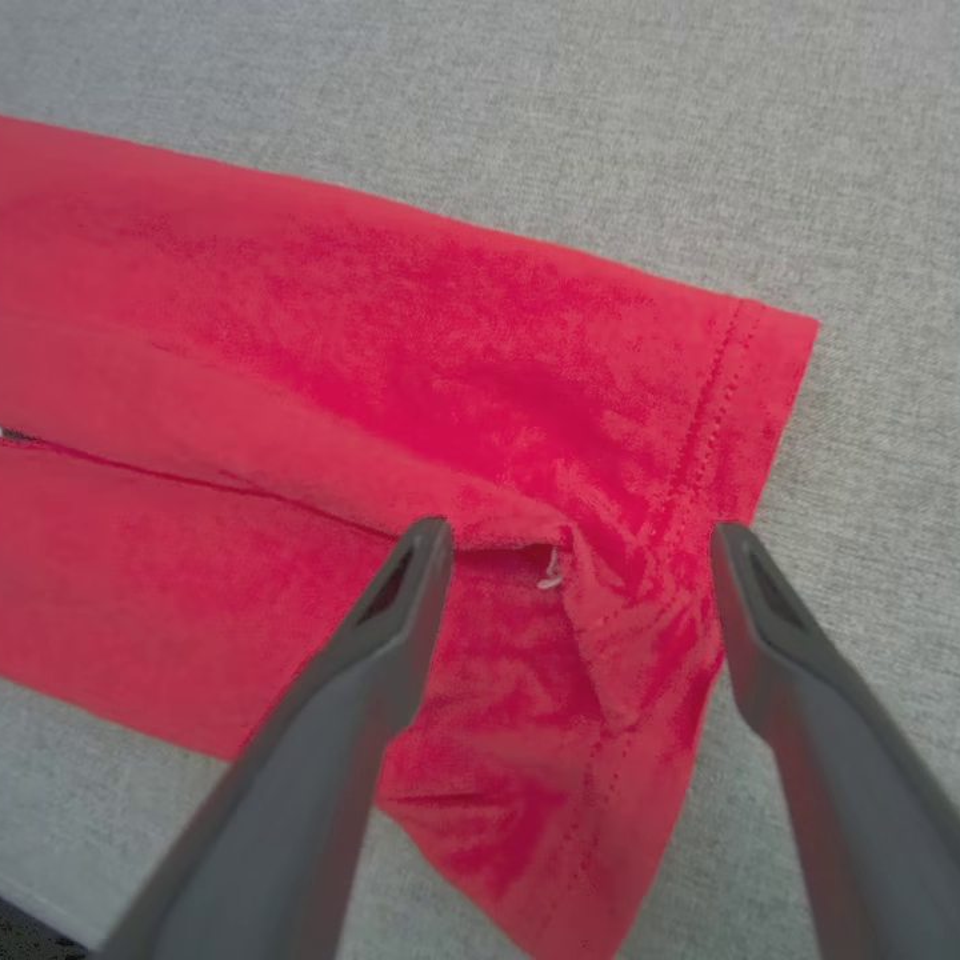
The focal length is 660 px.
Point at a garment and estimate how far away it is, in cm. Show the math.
Pixel: (398, 388)
Endpoints: (111, 720), (266, 174)
Size in the image = √((266 - 111)² + (720 - 174)²) = 568 px
Real size ≈ 14.2 cm
Distance = focal length · real size / size in the image = 660 · 14.2 / 568 = 16.5 cm
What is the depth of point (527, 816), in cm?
13.3
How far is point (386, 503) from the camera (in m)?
0.146
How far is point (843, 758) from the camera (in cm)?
6.8
